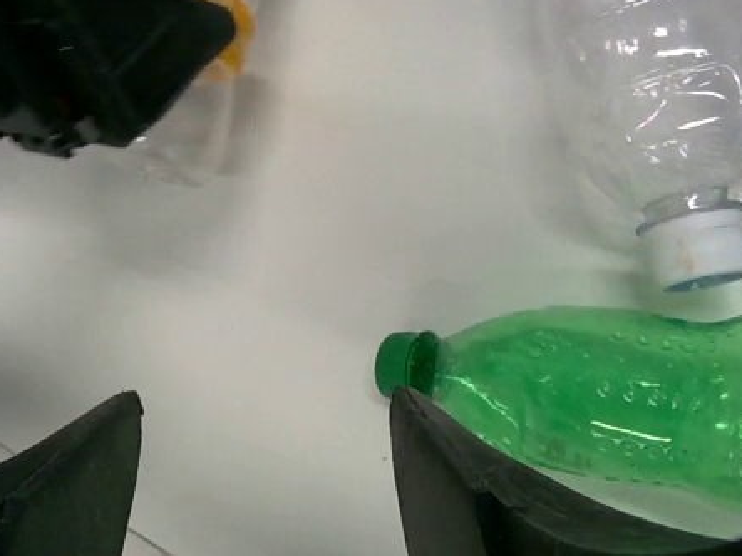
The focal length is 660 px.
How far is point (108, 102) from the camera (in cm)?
23.4
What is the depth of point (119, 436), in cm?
12.9
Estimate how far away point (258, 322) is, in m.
0.34
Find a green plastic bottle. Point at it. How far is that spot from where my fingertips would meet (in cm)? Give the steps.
Where the fingertips would meet: pixel (264, 407), depth ≈ 14.9 cm
Green plastic bottle: pixel (598, 392), depth ≈ 21.8 cm
Ahead = object depth - fingertip depth = 21.8 - 14.9 = 6.9 cm
Right of the fingertips ≈ 10.8 cm
Down from the fingertips ≈ 0.4 cm
Distance = sqrt(ahead^2 + right^2 + down^2) = sqrt(6.9^2 + 10.8^2 + 0.4^2) = 12.8 cm
